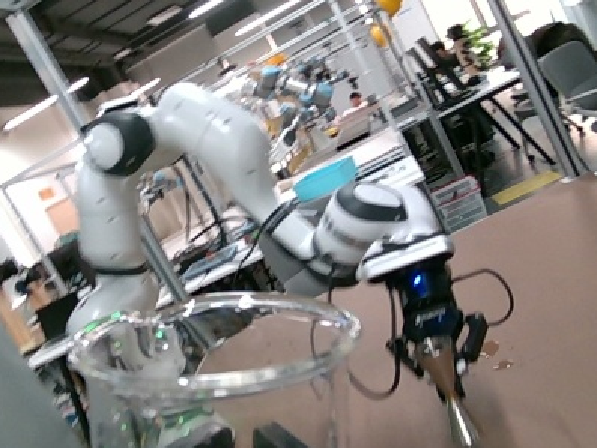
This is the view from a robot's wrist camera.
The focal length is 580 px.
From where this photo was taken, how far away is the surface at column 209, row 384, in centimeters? around 9.1 centimeters
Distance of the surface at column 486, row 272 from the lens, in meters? around 1.297 meters
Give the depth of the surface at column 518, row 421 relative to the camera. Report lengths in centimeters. around 80.6 centimeters
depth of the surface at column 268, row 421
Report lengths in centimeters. around 9.4 centimeters
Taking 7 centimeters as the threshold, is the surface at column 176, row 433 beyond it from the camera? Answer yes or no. yes
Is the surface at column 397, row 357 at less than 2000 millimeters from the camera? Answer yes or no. yes
